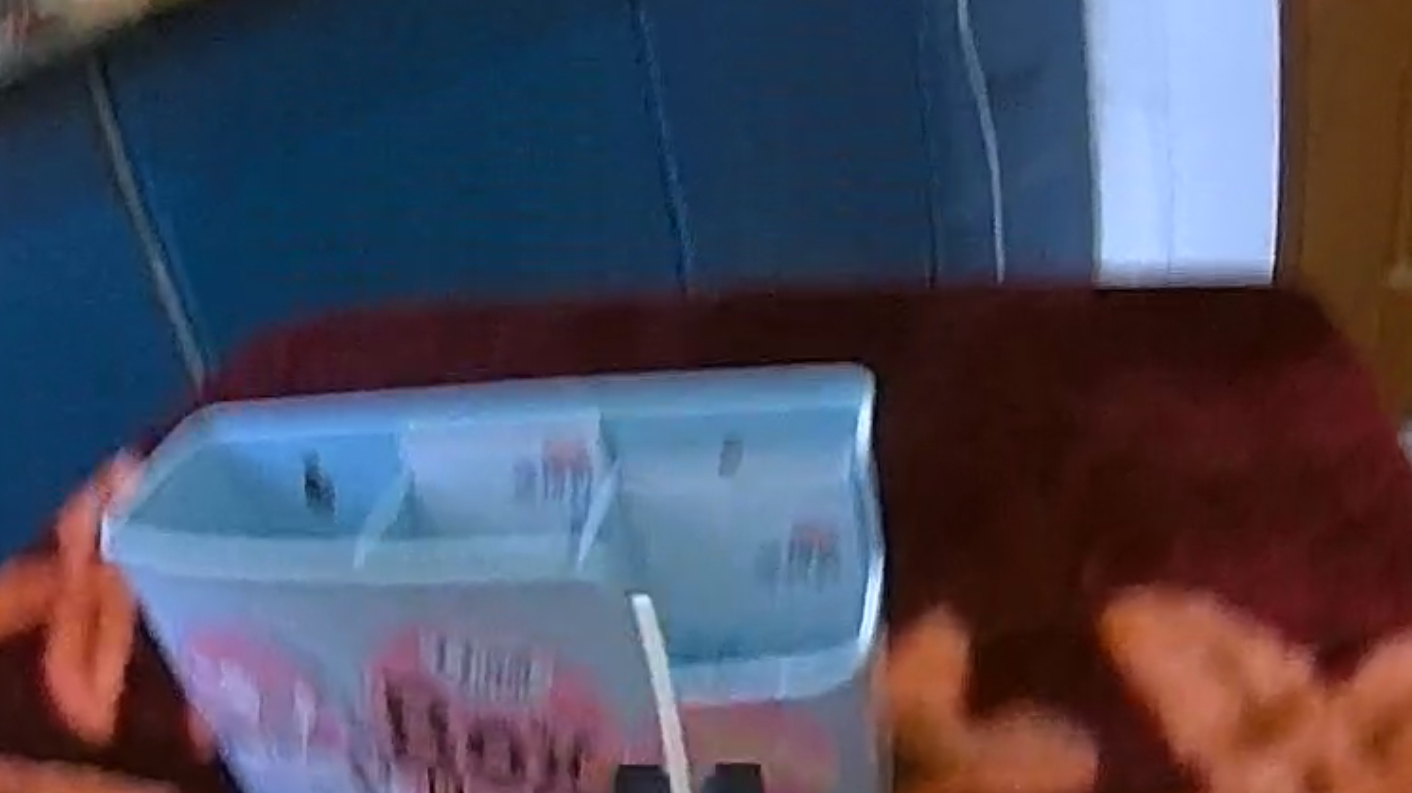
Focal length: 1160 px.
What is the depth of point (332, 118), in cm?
81.9
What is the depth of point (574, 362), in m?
0.53
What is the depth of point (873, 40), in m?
1.18
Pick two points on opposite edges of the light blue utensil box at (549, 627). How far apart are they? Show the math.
Real size ≈ 19.1 cm
Edges: (153, 635), (878, 622)
Size in pixels = sqrt((878 - 153)^2 + (635 - 622)^2) = 725 px
